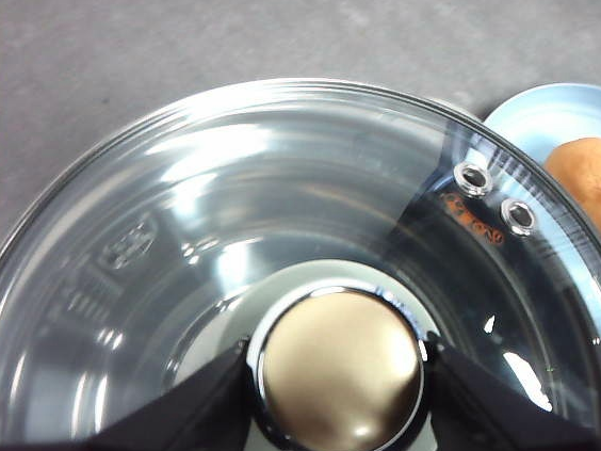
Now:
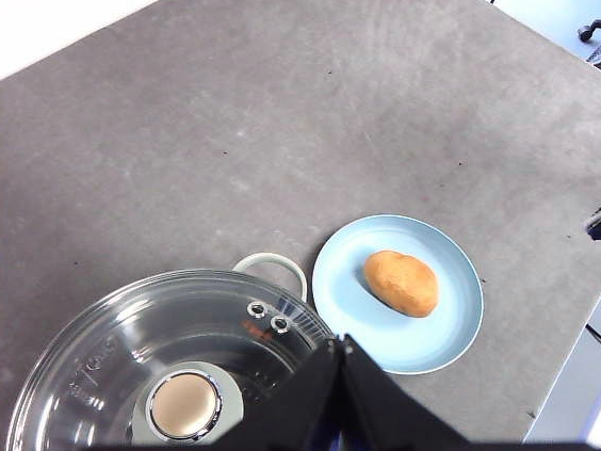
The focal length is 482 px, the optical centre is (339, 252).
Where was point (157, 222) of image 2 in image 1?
[228, 55]
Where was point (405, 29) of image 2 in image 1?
out of view
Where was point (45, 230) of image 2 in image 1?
[64, 47]
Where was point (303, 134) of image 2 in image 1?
out of view
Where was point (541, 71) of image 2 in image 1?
out of view
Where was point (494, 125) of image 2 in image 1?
out of view
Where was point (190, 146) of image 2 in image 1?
out of view
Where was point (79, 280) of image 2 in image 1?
[109, 128]
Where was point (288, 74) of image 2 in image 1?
out of view
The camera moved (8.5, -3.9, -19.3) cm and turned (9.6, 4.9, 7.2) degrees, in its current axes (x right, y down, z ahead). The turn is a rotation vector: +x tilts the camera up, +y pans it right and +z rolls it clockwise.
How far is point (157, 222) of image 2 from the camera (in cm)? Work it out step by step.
Match in image 1: (228, 55)
Lens distortion: small
With the camera's turn undone = (228, 55) rotated by (-9.6, -4.9, -7.2) degrees = (172, 157)
Shift in y = 157 - 222 = -65 px
Pixels from centre = 157 - 252 = -95 px
Depth = (focal length * move down - pixels from centre * move ahead) / shift = (482 * (-3.9) - (-95) * (-19.3)) / (-65) = (-1879.8 - 1833.5) / (-65) = -3713.3 / (-65) = 57.1 cm
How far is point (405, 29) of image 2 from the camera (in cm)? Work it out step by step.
Match in image 1: out of view, so can't triangulate
Estimated depth: about 83.8 cm
